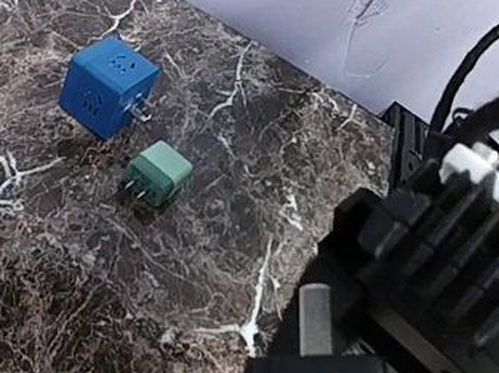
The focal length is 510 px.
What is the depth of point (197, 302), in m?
0.37
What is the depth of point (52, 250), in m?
0.33
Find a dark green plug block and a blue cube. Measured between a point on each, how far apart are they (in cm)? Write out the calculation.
Dark green plug block: pixel (160, 169), depth ≈ 39.7 cm
Blue cube: pixel (111, 79), depth ≈ 38.2 cm
Difference across the image ≈ 8.4 cm
Depth difference = 39.7 − 38.2 = 1.5 cm
Total distance = √(difference across the image² + depth difference²) = √(8.4² + 1.5²) = 8.5 cm
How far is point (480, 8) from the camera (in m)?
0.67
